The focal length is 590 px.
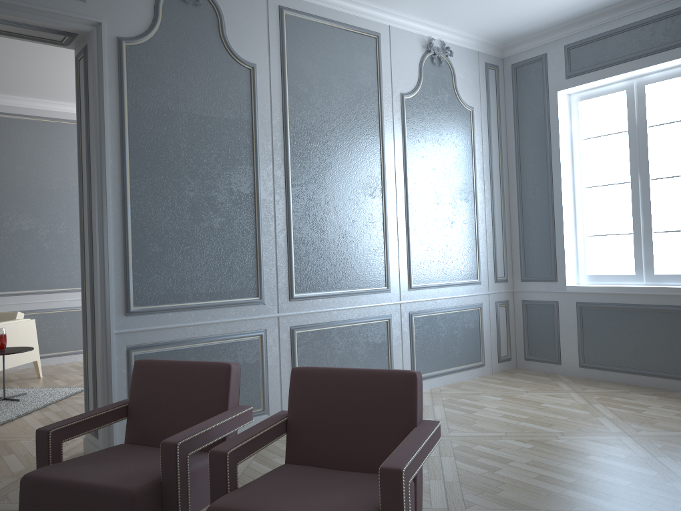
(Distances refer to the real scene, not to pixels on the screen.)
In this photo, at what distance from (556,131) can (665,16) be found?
1.07 meters

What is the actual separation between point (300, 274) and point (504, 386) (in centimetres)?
183

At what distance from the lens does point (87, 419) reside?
2102mm

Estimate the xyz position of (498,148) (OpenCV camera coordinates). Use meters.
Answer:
(1.34, -0.91, 5.00)

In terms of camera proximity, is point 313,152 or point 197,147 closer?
point 197,147

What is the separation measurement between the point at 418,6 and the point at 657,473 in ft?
10.6

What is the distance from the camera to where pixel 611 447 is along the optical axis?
9.72 feet

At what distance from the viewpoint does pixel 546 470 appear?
2693 mm

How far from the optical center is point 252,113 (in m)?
3.53

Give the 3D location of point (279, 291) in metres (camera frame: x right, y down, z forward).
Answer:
(-0.37, 0.22, 3.62)

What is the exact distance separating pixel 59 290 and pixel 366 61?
414 cm

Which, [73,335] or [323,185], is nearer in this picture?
[323,185]

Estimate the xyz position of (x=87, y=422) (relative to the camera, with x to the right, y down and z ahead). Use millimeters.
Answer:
(-896, 590, 2105)

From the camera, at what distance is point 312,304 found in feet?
12.4

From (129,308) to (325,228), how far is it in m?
1.35

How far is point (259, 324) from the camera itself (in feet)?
11.6

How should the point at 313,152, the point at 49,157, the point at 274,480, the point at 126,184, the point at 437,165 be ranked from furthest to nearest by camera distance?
1. the point at 49,157
2. the point at 437,165
3. the point at 313,152
4. the point at 126,184
5. the point at 274,480

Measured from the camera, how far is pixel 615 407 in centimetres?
371

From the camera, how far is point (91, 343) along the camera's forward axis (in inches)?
121

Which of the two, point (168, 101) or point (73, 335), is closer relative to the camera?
point (168, 101)

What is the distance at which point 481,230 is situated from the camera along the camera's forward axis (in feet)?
15.8

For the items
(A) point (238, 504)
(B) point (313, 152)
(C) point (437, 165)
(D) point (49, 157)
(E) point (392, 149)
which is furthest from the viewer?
(D) point (49, 157)

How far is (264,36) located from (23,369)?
438 centimetres
